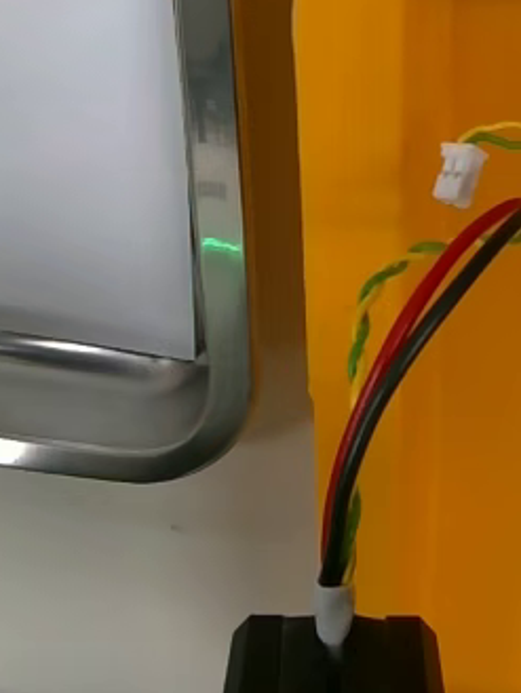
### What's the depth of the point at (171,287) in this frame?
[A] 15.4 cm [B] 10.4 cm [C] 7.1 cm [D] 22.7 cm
D

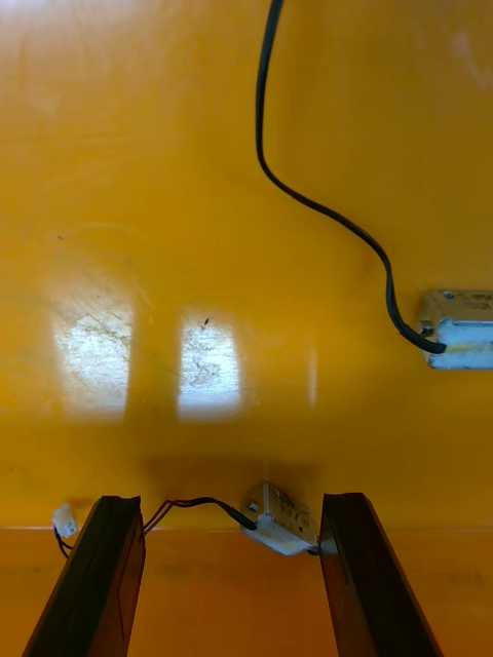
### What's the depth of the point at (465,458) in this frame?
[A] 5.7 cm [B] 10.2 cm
B

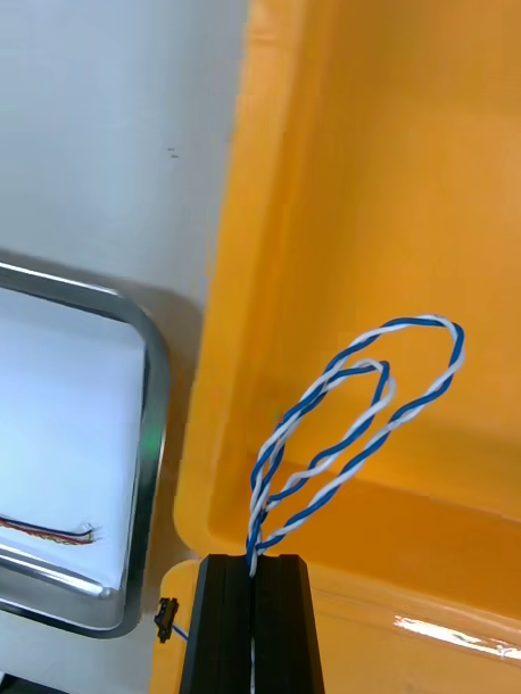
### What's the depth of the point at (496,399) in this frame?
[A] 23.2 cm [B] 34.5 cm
A

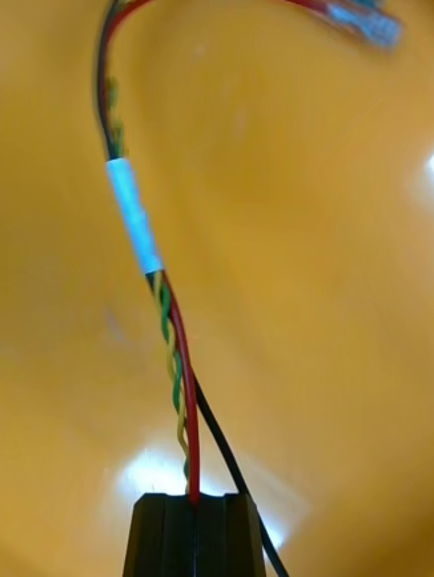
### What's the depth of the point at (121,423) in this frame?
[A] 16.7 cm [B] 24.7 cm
A

